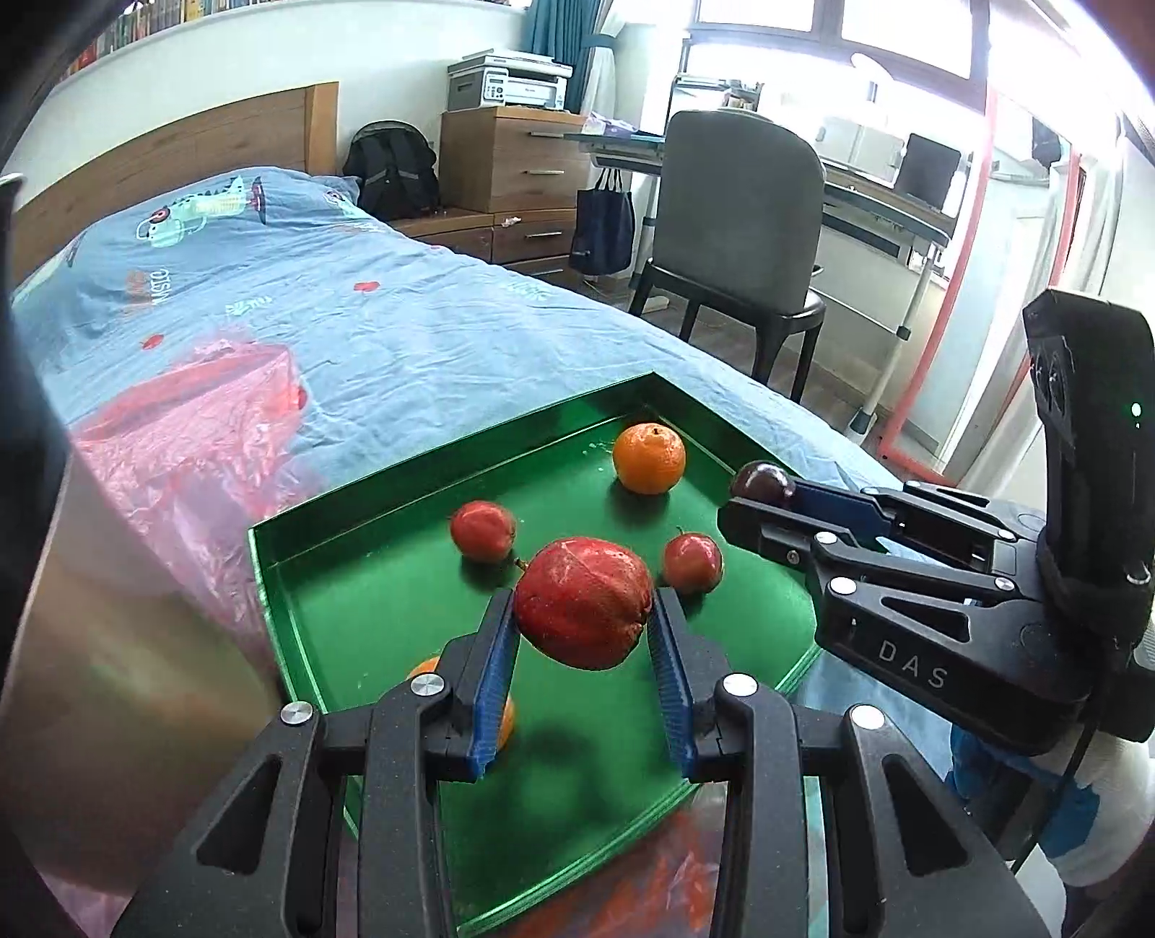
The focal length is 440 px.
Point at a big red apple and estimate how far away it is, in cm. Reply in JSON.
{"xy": [583, 614], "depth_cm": 10.0}
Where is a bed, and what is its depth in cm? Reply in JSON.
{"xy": [405, 332], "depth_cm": 41.7}
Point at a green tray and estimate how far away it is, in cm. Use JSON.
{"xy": [289, 571], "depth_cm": 21.0}
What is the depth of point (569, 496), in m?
0.273
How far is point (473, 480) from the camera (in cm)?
27.4
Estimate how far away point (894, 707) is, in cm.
17.5
